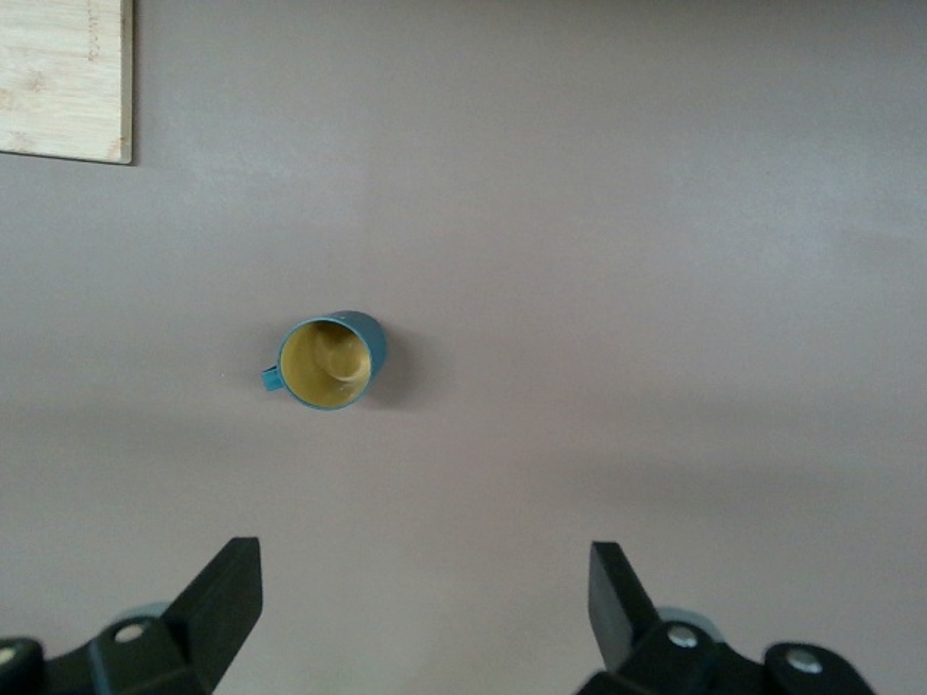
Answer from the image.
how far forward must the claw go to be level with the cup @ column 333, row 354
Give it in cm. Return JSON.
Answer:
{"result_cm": 41.5}
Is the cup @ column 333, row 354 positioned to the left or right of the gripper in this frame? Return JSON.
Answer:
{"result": "left"}
